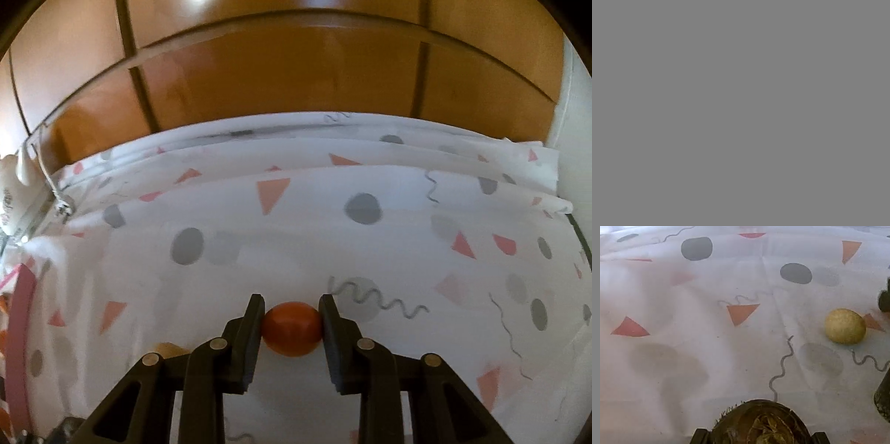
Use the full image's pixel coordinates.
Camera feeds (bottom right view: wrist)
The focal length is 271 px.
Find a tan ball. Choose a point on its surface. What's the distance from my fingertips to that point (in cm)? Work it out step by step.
Where the fingertips would meet: at (759, 436), depth ≈ 13.1 cm
Tan ball: at (845, 326), depth ≈ 17.3 cm
Forward = object depth − fingertip depth = 17.3 − 13.1 = 4.2 cm
Right of the fingertips ≈ 5.7 cm
Down from the fingertips ≈ -6.1 cm
Straight-line distance = √(forward² + right² + down²) = √(4.2² + 5.7² + (-6.1)²) = 9.3 cm
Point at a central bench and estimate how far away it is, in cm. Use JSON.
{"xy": [673, 341], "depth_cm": 16.4}
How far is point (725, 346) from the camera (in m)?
0.17
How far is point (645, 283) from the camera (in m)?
0.20
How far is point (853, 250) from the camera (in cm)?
26.6
